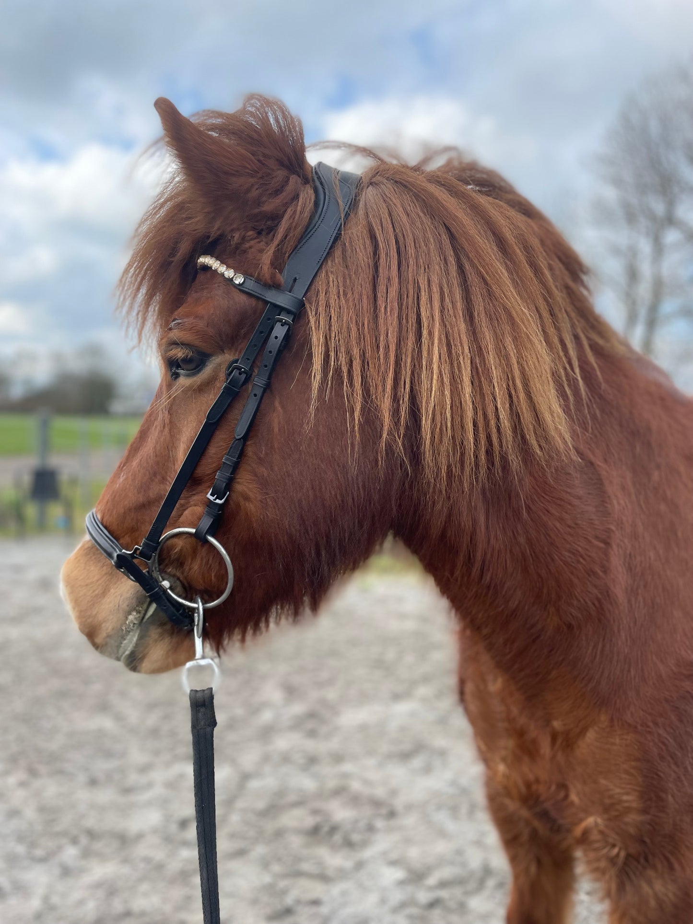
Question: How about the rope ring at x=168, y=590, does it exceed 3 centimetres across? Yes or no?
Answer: yes

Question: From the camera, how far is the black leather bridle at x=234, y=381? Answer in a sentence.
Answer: It's about 67 centimetres away.

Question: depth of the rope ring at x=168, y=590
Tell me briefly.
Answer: Approximately 70 centimetres.

